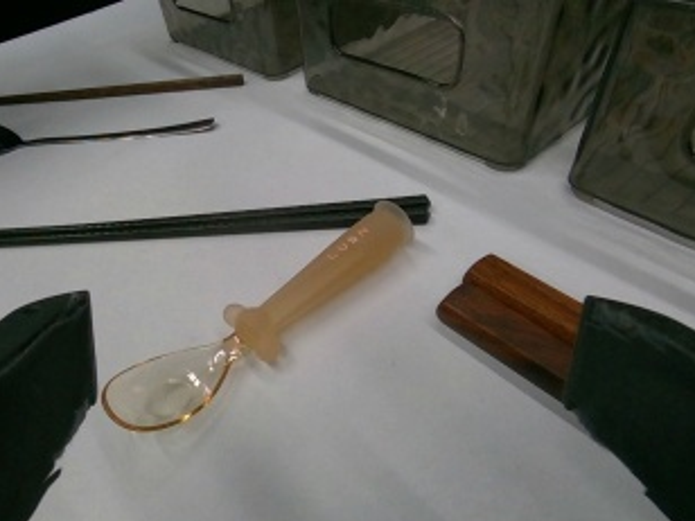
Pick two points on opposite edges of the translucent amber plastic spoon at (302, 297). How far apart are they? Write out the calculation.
Physical size ≈ 12.8 cm
Edges: (115, 421), (411, 226)
Apparent size = √((411 - 115)² + (421 - 226)²) = 354 px
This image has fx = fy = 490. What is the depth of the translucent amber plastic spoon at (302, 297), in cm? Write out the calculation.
Depth = focal length · physical size / apparent size = 490 · 12.8 / 354 = 17.7 cm
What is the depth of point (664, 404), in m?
0.07
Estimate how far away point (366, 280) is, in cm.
19.0
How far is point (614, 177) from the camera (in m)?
0.19
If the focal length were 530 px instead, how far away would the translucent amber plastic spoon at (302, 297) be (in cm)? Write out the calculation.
Depth = focal length · physical size / apparent size = 530 · 12.8 / 354 = 19.2 cm
